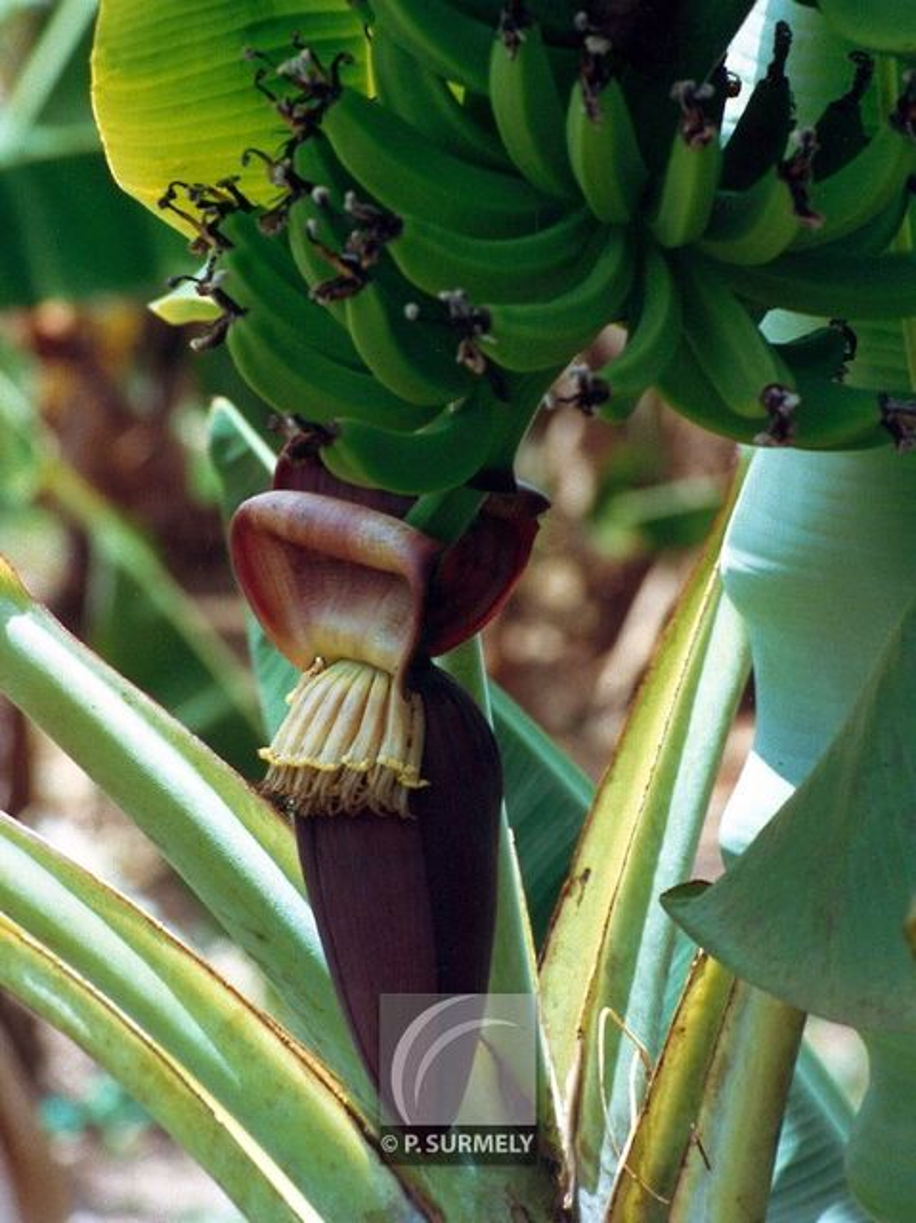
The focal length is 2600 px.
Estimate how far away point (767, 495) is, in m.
1.455
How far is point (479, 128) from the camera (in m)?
1.303
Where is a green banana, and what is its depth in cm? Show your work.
Pixel: (429, 174)
Endpoints: (324, 121), (538, 228)
Size in pixels = √((538 − 324)² + (228 − 121)²) = 239 px
Physical size ≈ 11.5 cm
Depth = focal length × physical size / size in pixels = 2600 × 11.5 / 239 = 125.1 cm
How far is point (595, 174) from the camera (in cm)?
121.3
